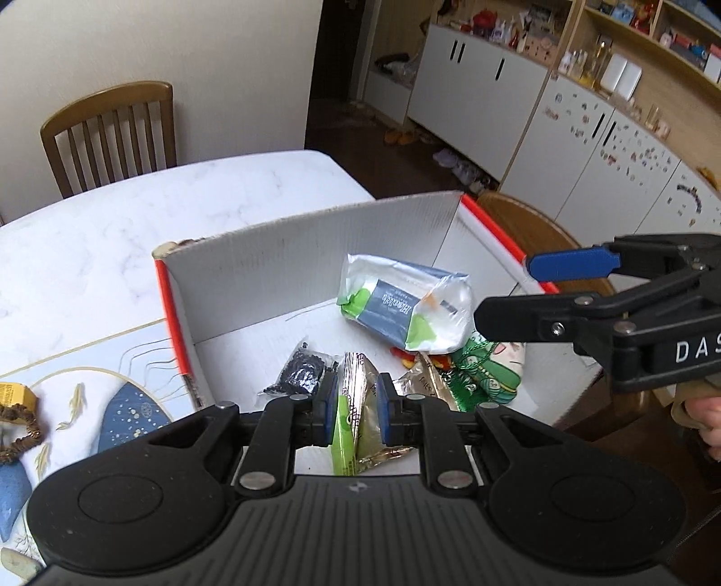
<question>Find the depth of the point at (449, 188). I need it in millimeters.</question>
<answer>2068 mm.</answer>
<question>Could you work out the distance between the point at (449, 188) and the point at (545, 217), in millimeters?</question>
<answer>1721 mm.</answer>
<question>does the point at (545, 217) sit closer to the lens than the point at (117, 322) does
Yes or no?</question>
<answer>No.</answer>
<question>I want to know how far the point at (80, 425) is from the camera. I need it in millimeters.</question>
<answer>205 mm.</answer>
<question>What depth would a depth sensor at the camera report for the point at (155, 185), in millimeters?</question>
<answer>416 mm.</answer>
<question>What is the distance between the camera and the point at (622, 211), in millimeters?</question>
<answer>1222 mm.</answer>
